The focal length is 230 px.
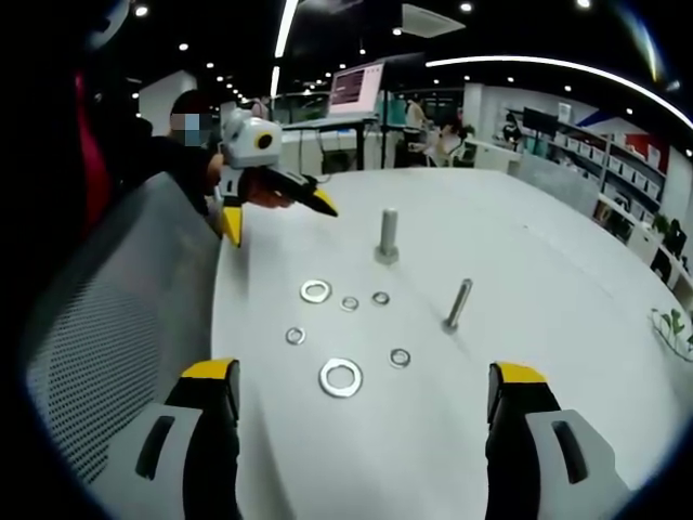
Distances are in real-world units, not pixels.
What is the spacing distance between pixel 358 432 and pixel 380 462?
0.092ft

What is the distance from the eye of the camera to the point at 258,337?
19.9 centimetres

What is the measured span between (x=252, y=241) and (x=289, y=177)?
11.9 cm

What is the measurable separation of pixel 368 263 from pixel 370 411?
7.24 inches

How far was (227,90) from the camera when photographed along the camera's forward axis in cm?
334.0

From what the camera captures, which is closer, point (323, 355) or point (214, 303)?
point (323, 355)

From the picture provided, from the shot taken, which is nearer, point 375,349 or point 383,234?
point 375,349

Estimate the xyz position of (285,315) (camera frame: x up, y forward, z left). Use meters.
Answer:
(-0.051, 0.222, 0.070)

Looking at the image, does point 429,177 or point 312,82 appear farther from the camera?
point 312,82

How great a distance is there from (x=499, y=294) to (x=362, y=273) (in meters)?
0.175

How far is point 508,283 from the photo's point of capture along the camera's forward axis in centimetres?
25.9

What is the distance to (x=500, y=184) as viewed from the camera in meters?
0.689

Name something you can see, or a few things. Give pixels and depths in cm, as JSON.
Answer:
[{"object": "large washer", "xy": [341, 378], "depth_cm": 16.8}]

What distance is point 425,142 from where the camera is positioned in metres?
2.354

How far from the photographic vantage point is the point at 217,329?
20.1 cm

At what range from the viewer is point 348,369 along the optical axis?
175 millimetres

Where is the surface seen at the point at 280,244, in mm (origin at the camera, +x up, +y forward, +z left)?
(32, 335, 111)

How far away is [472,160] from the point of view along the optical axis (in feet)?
9.718
